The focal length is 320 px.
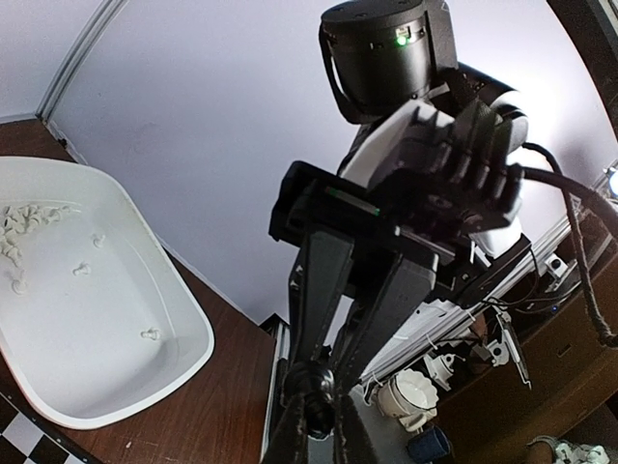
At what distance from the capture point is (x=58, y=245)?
36.5 cm

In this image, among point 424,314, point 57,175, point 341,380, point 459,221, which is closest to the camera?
point 459,221

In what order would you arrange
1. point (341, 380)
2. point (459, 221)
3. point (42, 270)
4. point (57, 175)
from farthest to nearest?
point (57, 175) → point (42, 270) → point (341, 380) → point (459, 221)

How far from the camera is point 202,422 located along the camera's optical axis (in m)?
0.374

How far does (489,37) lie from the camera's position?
487 mm

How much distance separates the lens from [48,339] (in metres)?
0.273

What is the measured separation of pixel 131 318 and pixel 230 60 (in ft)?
1.532

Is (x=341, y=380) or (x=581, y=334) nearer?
(x=341, y=380)

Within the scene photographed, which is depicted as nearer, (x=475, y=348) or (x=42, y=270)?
(x=42, y=270)

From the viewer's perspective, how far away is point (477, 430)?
2.143 meters

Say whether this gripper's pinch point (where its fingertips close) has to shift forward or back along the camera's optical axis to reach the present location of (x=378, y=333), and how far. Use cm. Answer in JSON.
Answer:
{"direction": "forward", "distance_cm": 3.7}

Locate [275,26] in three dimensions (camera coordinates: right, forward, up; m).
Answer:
(-0.075, 0.499, 0.388)

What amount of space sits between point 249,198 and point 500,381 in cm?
260.4

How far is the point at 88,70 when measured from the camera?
497 millimetres

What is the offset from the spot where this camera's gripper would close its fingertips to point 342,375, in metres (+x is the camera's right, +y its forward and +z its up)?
(0.009, 0.034, -0.003)

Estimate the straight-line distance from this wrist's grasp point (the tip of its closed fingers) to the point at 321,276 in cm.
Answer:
5.4

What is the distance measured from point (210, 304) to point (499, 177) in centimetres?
58.3

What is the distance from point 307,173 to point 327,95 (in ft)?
1.536

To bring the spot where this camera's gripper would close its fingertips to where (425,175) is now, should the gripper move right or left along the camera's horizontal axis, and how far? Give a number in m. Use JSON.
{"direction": "right", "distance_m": 0.024}

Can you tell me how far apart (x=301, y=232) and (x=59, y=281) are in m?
0.386

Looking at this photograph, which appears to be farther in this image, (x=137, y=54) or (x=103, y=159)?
(x=103, y=159)

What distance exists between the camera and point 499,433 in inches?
78.50

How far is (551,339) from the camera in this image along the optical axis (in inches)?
79.95

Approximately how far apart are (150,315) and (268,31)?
0.520 meters

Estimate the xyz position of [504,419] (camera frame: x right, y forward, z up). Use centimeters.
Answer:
(149.3, 203.0, -141.7)

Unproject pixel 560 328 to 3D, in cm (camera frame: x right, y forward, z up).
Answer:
(192.3, 201.2, -68.8)

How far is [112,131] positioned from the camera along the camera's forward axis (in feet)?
1.811
